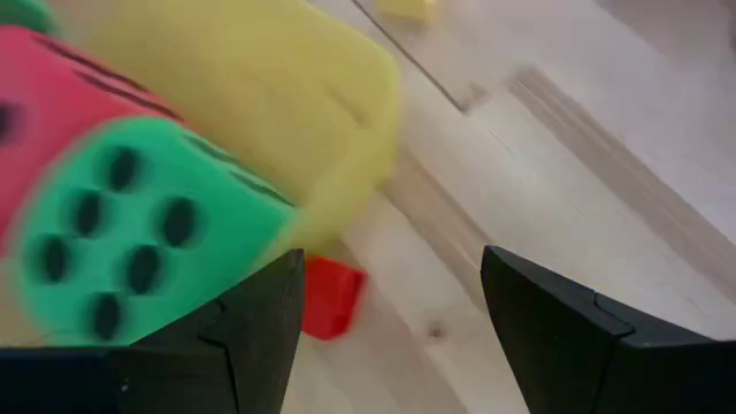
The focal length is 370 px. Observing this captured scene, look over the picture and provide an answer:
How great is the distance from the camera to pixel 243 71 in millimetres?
227

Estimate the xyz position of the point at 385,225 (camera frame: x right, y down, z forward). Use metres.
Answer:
(0.010, 0.010, 0.189)

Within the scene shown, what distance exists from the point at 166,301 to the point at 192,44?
0.177 metres

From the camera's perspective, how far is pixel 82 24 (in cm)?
26.6

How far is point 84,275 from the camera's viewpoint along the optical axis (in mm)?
134

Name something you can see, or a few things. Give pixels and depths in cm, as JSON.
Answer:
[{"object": "small red brick", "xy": [331, 298], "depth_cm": 15.9}]

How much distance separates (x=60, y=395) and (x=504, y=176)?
0.177m

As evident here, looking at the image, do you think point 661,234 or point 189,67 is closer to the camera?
point 661,234

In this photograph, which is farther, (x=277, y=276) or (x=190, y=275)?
(x=190, y=275)

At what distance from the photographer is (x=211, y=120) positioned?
22.5 centimetres

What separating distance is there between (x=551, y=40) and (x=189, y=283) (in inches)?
7.96

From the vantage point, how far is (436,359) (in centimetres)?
17.2

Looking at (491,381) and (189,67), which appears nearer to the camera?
(491,381)

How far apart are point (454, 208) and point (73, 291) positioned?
0.524 ft

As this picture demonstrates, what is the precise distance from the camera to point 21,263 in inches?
5.28

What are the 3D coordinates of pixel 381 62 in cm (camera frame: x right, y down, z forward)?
(0.8, -7.9, 20.8)

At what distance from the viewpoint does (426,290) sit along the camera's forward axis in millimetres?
179

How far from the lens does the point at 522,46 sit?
0.192 metres
